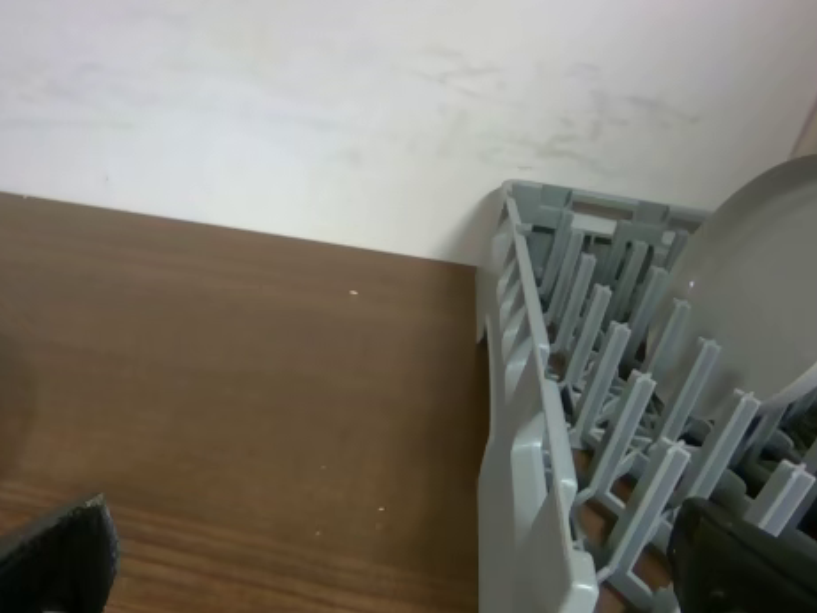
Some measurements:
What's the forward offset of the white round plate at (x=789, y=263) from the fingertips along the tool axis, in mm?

around 275 millimeters

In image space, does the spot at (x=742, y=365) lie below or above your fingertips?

above

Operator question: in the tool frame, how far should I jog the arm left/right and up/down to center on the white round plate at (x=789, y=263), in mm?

257 millimeters to the right; 51 millimeters down

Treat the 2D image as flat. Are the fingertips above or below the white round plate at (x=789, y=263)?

below

